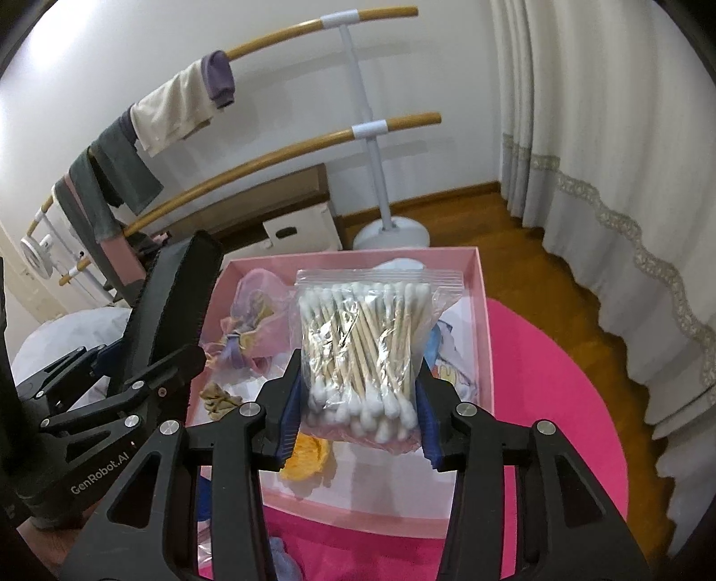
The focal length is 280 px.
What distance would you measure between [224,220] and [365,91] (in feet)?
2.851

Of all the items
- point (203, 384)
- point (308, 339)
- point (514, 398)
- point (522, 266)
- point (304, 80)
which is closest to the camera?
point (308, 339)

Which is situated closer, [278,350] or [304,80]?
[278,350]

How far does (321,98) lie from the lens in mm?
1053

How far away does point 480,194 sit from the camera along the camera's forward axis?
5.120 ft

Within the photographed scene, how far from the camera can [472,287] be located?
0.845 feet

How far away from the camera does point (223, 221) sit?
46.35 inches

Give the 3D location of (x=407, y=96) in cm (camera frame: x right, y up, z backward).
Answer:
(25.3, 93.4, -108.5)

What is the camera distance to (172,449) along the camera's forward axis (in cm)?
5.1

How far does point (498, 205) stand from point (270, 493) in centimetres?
171.9

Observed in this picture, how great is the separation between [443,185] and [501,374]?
156.7 centimetres

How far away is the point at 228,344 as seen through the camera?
255 mm

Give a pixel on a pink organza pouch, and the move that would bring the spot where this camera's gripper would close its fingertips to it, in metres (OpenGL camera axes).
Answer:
(255, 313), offset (-0.094, 0.014, -0.119)

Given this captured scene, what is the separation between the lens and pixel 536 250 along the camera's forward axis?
117.7cm

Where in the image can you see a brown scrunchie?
(217, 398)

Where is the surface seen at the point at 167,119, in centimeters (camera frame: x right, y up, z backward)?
(-69.4, 62.7, -70.2)

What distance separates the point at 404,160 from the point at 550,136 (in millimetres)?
798

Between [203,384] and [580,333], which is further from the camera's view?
[580,333]

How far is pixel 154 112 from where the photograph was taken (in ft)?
2.183

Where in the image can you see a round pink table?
(560, 402)
